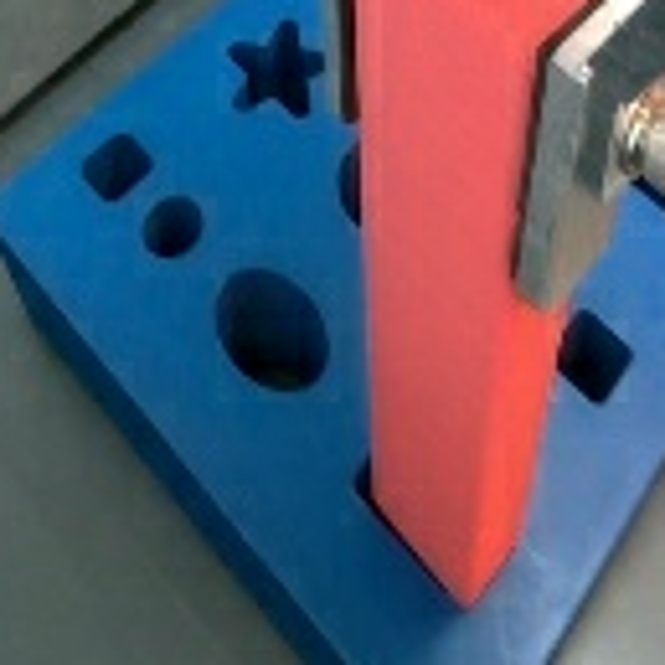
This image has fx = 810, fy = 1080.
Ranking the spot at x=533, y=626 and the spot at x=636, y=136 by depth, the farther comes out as the spot at x=533, y=626.
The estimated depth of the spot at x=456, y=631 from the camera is 9.0 in.
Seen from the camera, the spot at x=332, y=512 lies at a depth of 9.7 in.
